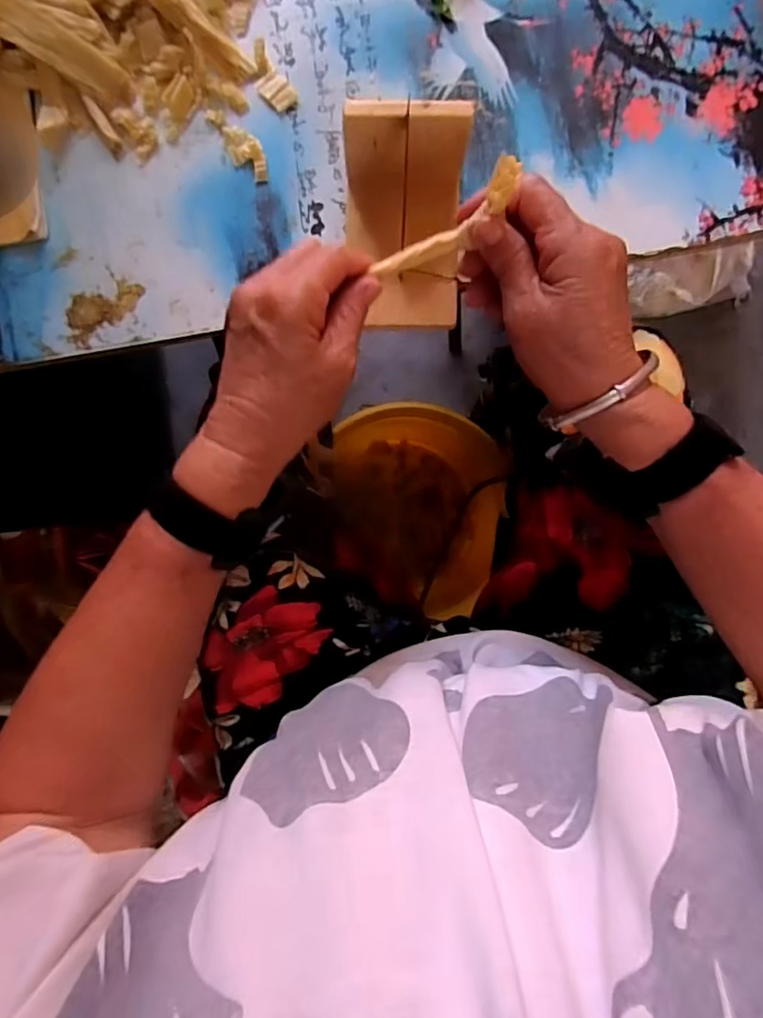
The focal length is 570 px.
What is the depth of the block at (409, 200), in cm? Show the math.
Edge pixels: (409, 100), (405, 328)
True size ~ 14.3 cm
Size in the image = sqrt((409 - 405)**2 + (328 - 100)**2) = 228 px
Distance from the camera = focal length * true size / size in the image = 570 * 14.3 / 228 = 35.8 cm
